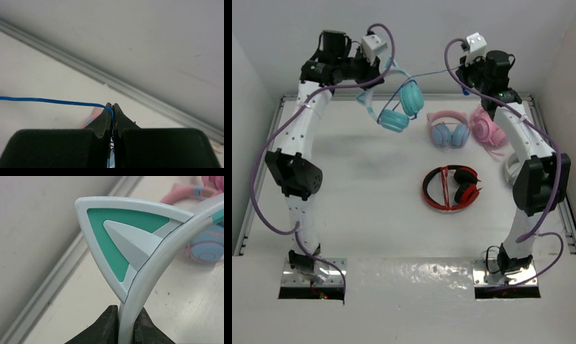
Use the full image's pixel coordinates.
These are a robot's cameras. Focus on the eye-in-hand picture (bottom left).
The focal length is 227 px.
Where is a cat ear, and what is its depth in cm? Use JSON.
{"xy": [122, 232], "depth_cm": 11.1}
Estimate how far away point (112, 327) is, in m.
0.111
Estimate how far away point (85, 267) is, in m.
0.520
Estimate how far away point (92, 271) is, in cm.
51.5
